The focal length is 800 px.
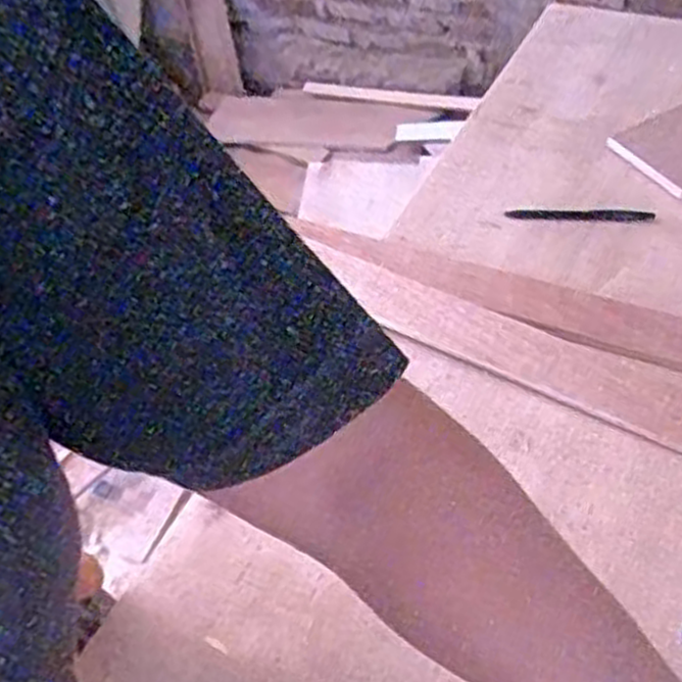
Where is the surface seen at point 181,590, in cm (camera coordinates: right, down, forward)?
(-10.6, 17.6, 58.1)

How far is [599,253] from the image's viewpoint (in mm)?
731

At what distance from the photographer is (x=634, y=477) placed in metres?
0.569

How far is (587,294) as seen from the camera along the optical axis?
691 mm

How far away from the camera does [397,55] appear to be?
7.055 feet

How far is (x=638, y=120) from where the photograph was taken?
85.2cm

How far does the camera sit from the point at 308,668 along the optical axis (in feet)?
1.736

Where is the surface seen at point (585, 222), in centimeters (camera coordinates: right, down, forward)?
(24.6, -11.8, 77.0)

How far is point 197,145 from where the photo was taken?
261 mm

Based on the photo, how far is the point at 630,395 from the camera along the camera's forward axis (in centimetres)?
60.4

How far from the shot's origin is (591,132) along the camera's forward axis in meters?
0.866

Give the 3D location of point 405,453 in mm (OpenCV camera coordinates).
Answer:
(27, 46, 318)

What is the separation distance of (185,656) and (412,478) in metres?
0.306
